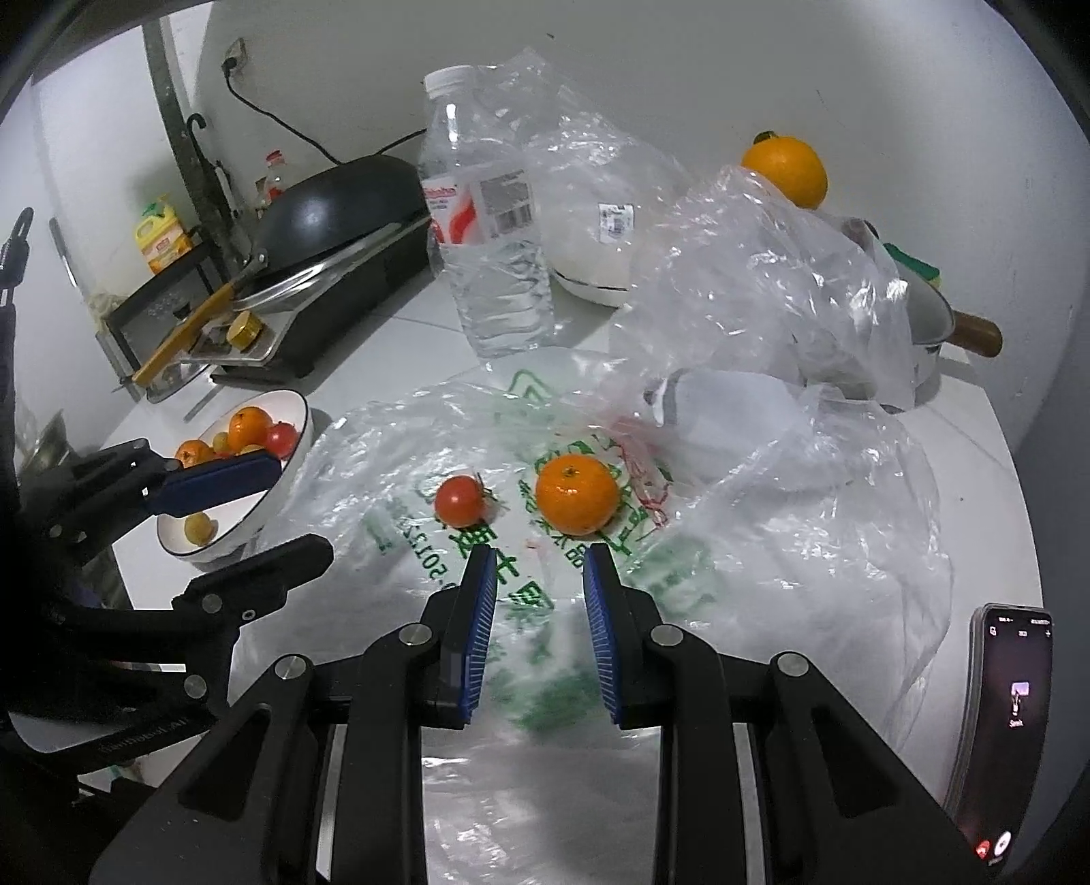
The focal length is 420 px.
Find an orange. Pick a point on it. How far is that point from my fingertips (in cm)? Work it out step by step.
Where the fingertips would meet: at (542, 560), depth ~ 12.9 cm
Orange: at (577, 493), depth ~ 19.0 cm
Ahead = object depth - fingertip depth = 19.0 - 12.9 = 6.1 cm
Right of the fingertips ~ 1.6 cm
Down from the fingertips ~ -1.4 cm
Distance = sqrt(ahead**2 + right**2 + down**2) = sqrt(6.1**2 + 1.6**2 + (-1.4)**2) = 6.5 cm
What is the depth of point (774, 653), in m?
0.14
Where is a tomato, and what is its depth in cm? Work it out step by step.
Location: (460, 499)
Edges: (459, 476), (459, 528)
Span in pixels = 528 - 476 = 52 px
Physical span ~ 2.8 cm
Distance = focal length * physical span / span in pixels = 420 * 2.8 / 52 = 22.6 cm
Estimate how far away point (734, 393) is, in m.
0.17
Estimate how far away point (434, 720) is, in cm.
6.5
